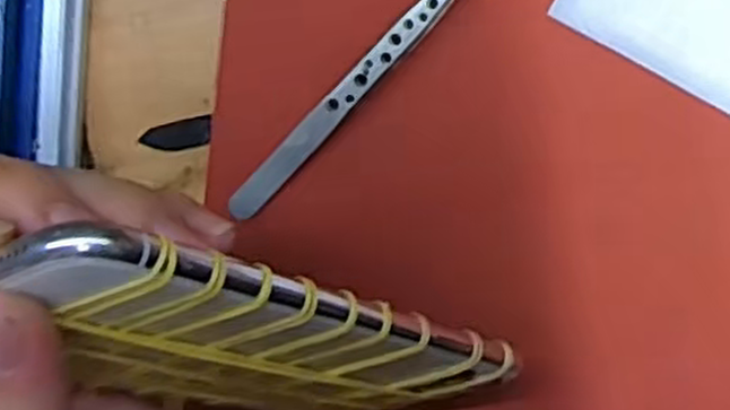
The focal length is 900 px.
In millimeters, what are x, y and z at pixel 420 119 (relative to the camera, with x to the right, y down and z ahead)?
(18, -27, 283)

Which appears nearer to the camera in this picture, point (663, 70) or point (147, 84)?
point (663, 70)

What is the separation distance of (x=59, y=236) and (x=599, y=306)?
0.603 ft

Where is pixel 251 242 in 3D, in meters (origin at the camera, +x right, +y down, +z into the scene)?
(-0.036, 0.011, 0.294)

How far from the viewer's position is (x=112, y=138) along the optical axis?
305 mm

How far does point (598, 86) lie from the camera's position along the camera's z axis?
0.912ft

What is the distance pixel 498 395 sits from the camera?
0.972 feet

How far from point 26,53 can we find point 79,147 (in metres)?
0.034

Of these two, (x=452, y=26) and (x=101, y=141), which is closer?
(x=452, y=26)

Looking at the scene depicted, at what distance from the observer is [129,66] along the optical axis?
30.0 centimetres

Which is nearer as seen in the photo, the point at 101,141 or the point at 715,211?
the point at 715,211

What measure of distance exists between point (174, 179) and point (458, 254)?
0.096 metres

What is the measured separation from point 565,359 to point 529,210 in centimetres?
5.0

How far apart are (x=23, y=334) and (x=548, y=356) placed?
0.179m

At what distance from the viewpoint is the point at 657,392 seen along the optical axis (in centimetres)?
29.0

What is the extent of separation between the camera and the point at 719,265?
280 millimetres

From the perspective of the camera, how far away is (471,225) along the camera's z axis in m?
0.288

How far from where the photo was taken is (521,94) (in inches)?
11.07

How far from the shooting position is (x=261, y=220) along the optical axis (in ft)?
0.960

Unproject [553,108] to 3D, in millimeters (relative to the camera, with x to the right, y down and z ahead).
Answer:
(60, -31, 281)

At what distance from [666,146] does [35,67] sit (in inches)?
8.07
